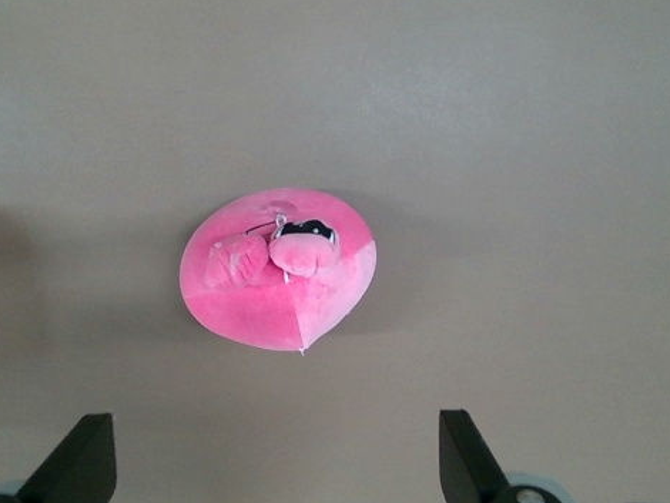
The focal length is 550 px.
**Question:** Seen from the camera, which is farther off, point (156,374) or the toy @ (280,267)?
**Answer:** point (156,374)

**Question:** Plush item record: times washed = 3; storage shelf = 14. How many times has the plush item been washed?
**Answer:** The plush item has been washed 3 times.

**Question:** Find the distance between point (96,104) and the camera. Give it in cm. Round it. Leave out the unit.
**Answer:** 57

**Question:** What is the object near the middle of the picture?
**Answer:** It is a soft, rounded plush toy.

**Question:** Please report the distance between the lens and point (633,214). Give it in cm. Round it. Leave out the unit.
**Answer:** 61

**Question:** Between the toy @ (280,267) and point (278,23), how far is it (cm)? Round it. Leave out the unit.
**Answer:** 27

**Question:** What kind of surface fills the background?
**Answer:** A plain, greyish-beige flat surface

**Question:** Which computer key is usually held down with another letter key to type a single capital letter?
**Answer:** The Shift key

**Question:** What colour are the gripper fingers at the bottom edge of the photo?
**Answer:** The gripper fingers are black.

